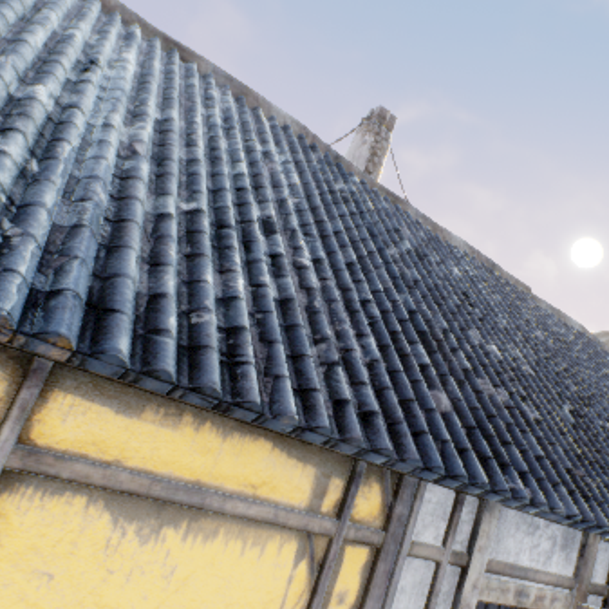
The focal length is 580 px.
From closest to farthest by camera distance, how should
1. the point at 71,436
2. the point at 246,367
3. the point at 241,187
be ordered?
1. the point at 246,367
2. the point at 71,436
3. the point at 241,187

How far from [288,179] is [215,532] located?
10.00ft

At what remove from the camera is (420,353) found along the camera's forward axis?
154 inches

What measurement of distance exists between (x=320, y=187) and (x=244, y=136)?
80cm

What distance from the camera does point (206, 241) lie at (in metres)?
3.18

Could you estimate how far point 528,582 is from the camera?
13.9ft

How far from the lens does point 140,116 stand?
4.01m

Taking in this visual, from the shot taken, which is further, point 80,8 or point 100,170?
point 80,8

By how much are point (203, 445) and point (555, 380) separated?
412 cm

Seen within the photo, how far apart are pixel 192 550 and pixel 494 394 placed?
237 centimetres

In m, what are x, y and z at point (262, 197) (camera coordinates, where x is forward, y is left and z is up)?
(4.31, 0.28, 0.78)

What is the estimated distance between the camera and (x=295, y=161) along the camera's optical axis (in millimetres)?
5641

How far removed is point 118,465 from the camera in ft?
9.17

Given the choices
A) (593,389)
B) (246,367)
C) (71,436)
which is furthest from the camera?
(593,389)

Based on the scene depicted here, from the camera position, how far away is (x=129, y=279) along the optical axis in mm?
2509

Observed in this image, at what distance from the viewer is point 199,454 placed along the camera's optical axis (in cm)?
298

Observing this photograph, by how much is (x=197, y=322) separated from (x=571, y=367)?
5507 mm

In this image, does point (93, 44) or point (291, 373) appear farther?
point (93, 44)

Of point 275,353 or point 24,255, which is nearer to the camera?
point 24,255

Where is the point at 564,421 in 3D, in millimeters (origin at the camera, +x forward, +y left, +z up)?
(4815, -2301, -1039)

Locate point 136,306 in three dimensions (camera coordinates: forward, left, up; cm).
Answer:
(250, 67, -1)

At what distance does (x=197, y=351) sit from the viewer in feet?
8.08

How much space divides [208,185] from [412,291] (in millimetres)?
1929
